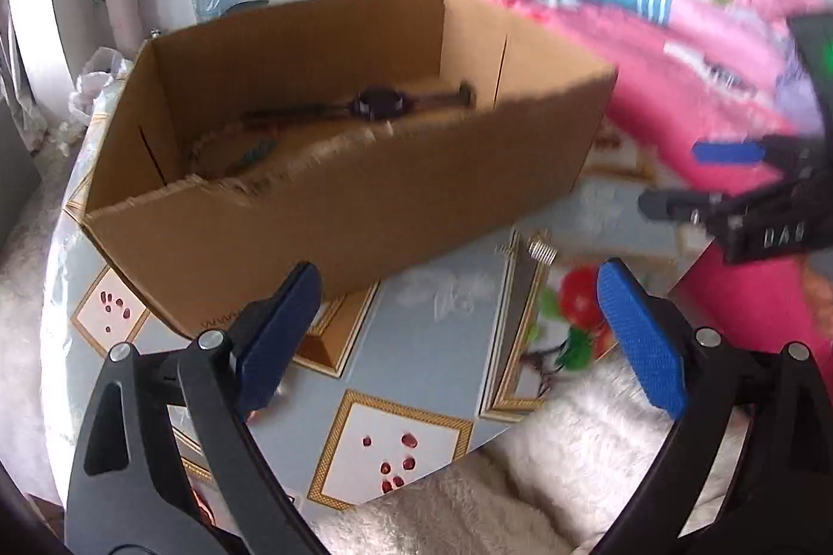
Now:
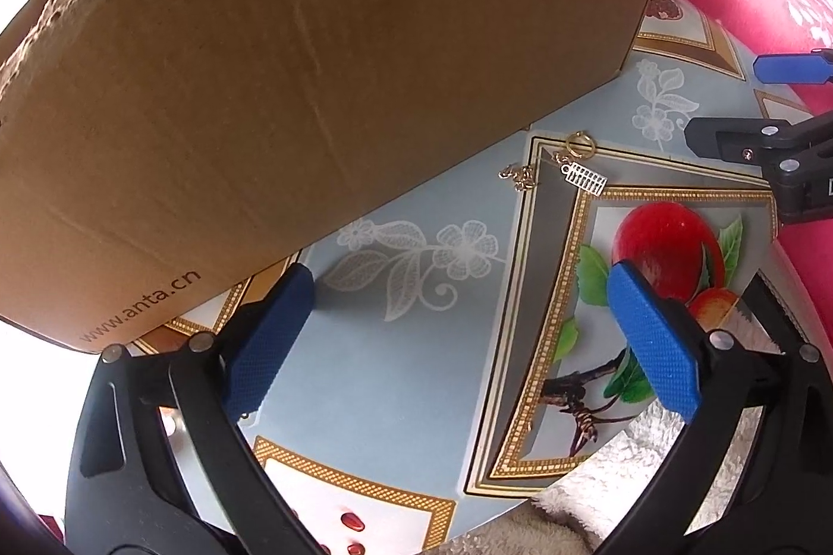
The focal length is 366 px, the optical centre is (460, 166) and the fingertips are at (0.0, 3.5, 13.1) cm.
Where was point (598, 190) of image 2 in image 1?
[550, 260]
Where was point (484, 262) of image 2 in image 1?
[488, 292]
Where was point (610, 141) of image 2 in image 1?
[561, 232]
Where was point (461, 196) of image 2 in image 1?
[473, 258]
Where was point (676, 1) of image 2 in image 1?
[620, 135]
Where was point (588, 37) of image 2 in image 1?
[551, 174]
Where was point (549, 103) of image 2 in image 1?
[525, 210]
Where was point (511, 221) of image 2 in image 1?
[502, 272]
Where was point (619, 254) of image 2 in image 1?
[562, 294]
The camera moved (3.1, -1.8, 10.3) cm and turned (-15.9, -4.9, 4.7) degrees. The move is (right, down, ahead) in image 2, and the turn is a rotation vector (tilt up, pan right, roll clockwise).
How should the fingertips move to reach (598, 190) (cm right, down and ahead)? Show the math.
Same point in image 1: (550, 260)
Lens distortion: too large to triangulate
Depth ~ 13.2 cm
Right of the camera ~ 5.2 cm
Down from the camera ~ 0.9 cm
Offset = (right, down, depth) - fingertips = (5.2, 0.9, 13.2) - (0.0, 3.5, 13.1) = (5.2, -2.6, 0.1) cm
Would closing now pinch that exact spot? no
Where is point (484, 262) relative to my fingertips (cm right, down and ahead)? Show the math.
Same point in image 1: (488, 292)
Lens distortion: too large to triangulate
Depth ~ 11.9 cm
Right of the camera = (x - centre x) * depth / focal length = (484 - 460) * 11.9 / 366 = 0.8 cm
Down from the camera = (y - centre y) * depth / focal length = (262 - 166) * 11.9 / 366 = 3.1 cm
Offset = (right, down, depth) - fingertips = (0.8, 3.1, 11.9) - (0.0, 3.5, 13.1) = (0.8, -0.4, -1.2) cm
Would closing now pinch that exact spot? yes
